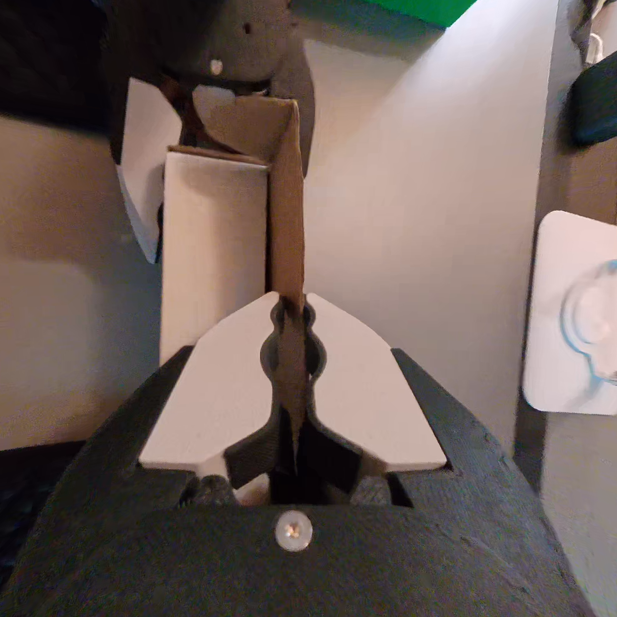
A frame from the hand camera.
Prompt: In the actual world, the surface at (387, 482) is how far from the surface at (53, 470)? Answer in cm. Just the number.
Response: 25.0

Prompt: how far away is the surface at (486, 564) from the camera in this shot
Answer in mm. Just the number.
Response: 47

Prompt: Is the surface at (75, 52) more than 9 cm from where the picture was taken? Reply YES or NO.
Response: YES

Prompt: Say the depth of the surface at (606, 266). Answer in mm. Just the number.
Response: 386

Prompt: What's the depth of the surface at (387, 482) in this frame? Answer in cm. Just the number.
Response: 6.2

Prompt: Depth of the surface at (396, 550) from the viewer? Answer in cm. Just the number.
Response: 4.7

